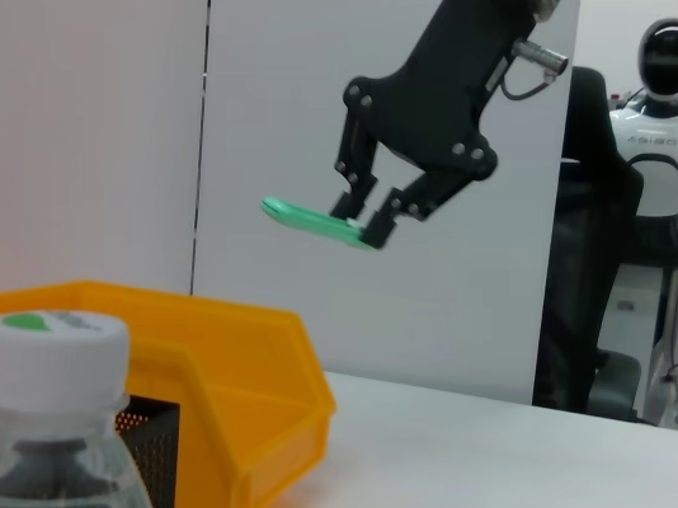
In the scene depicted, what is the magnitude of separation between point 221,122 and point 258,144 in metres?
0.049

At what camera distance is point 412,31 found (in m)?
0.810

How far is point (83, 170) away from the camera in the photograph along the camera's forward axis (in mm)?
696

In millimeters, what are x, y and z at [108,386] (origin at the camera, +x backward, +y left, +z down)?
(-174, 52, 30)

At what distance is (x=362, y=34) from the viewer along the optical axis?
0.823 meters

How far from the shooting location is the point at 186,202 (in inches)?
34.02

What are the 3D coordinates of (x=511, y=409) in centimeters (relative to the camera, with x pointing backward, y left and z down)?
(-76.1, -16.9, 15.3)

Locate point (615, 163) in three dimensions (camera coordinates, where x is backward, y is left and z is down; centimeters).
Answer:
(-147.0, -51.9, -17.1)

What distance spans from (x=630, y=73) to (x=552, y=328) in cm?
126.7

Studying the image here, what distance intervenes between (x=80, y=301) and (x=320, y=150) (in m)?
0.354

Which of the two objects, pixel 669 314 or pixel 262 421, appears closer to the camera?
pixel 262 421

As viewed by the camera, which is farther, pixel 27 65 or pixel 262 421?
pixel 27 65

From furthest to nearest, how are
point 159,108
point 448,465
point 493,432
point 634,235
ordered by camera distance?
point 634,235
point 159,108
point 493,432
point 448,465

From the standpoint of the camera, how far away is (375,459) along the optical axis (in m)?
0.596

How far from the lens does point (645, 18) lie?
7.948ft

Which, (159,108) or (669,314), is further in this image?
(669,314)

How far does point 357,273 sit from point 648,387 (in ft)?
5.758

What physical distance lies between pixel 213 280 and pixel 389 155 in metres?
0.247

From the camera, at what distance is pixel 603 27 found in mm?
2457

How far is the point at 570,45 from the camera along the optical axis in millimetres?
775

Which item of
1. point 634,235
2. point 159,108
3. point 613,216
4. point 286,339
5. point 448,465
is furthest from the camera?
point 634,235

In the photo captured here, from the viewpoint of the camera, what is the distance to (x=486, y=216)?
0.806 metres

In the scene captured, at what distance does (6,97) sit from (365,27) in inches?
14.79
